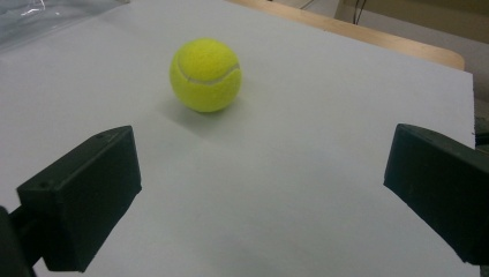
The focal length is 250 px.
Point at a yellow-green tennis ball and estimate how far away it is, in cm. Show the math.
Location: (204, 68)
Edge pixels: (205, 38), (205, 111)
Apparent span = 111 - 38 = 73 px
True span: about 6.2 cm
Distance = focal length * true span / apparent span = 250 * 6.2 / 73 = 21.2 cm
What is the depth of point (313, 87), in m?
0.282
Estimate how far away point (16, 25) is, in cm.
35.3
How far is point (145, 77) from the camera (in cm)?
28.4
